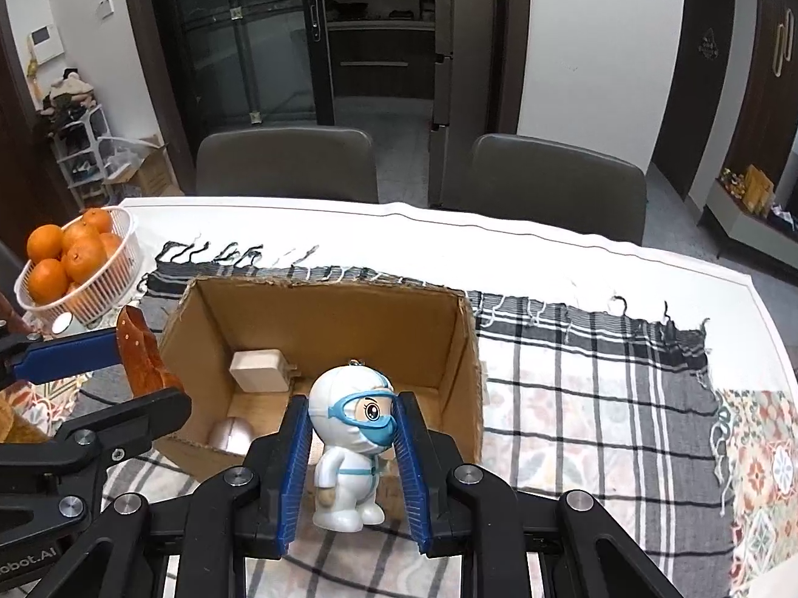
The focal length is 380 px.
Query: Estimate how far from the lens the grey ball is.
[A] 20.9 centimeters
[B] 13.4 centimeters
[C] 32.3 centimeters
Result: [C]
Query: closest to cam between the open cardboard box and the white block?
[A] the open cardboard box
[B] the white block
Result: [A]
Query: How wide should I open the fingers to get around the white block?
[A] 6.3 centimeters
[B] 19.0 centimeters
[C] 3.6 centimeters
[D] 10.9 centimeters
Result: [A]
